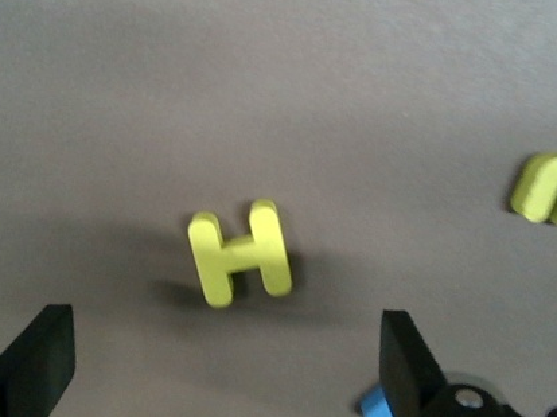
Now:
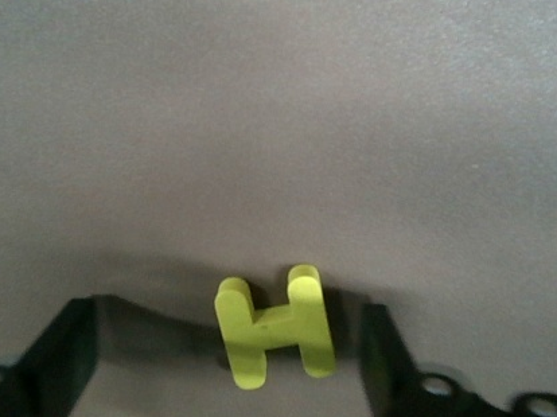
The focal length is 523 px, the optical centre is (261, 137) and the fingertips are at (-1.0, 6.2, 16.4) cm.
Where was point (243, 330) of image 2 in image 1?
[212, 254]
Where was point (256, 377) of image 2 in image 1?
[224, 294]
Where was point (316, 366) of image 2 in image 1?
[275, 285]
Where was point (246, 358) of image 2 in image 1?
[215, 278]
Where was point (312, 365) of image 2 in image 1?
[272, 284]
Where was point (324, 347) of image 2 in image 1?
[282, 268]
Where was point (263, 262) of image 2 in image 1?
[228, 198]
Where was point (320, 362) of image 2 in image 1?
[279, 281]
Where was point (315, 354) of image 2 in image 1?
[274, 274]
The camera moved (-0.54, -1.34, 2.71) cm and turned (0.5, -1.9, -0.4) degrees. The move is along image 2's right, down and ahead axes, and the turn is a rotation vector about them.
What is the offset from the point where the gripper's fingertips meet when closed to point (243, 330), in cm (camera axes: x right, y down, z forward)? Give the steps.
Match in image 1: (212, 254)
Lens distortion: small
Without the rotation = (212, 254) rotated by (-0.5, 1.9, 0.4) degrees = (229, 258)
Shift in y = 258 - 330 = -72 px
Pixels from centre = 258 - 137 = 121 px
Depth = (focal length * move down - pixels from centre * move ahead) / shift = (523 * (-1.34) - 121 * 2.71) / (-72) = (-700.82 - 327.91) / (-72) = -1028.73 / (-72) = 14.3 cm
Right of the camera = (x - centre x) * depth / focal length = (243 - 261) * 14.3 / 523 = -0.5 cm
Down from the camera = (y - centre y) * depth / focal length = (330 - 137) * 14.3 / 523 = 5.3 cm
From the fingertips = (right, down, depth) - fingertips = (-0.5, 5.3, 14.3) - (-1.0, 6.2, 16.4) = (0.5, -0.9, -2.1) cm
Between the fingers? maybe
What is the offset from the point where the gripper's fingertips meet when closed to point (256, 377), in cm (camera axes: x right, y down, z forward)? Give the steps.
Match in image 1: (224, 294)
Lens distortion: small
Without the rotation = (224, 294) rotated by (-0.5, 1.9, 0.4) degrees = (240, 298)
Shift in y = 298 - 377 = -79 px
Pixels from centre = 298 - 137 = 161 px
Depth = (focal length * move down - pixels from centre * move ahead) / shift = (523 * (-1.34) - 161 * 2.71) / (-79) = (-700.82 - 436.31) / (-79) = -1137.13 / (-79) = 14.4 cm
Right of the camera = (x - centre x) * depth / focal length = (256 - 261) * 14.4 / 523 = -0.1 cm
Down from the camera = (y - centre y) * depth / focal length = (377 - 137) * 14.4 / 523 = 6.6 cm
From the fingertips = (right, down, depth) - fingertips = (-0.1, 6.6, 14.4) - (-1.0, 6.2, 16.4) = (0.9, 0.4, -2.0) cm
Between the fingers? yes
